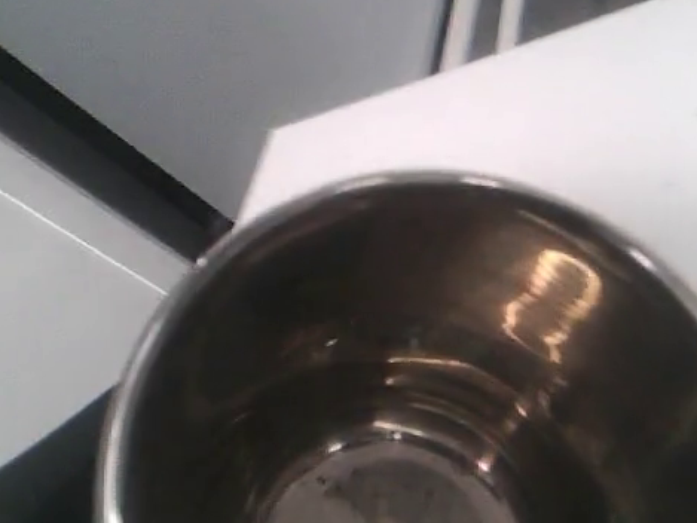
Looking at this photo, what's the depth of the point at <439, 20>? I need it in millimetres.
1140 mm
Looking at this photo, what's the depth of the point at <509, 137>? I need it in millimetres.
479 mm
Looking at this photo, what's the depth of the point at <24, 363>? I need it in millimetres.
916 mm
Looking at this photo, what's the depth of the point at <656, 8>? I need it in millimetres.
471 mm
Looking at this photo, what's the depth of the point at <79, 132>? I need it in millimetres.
982 mm
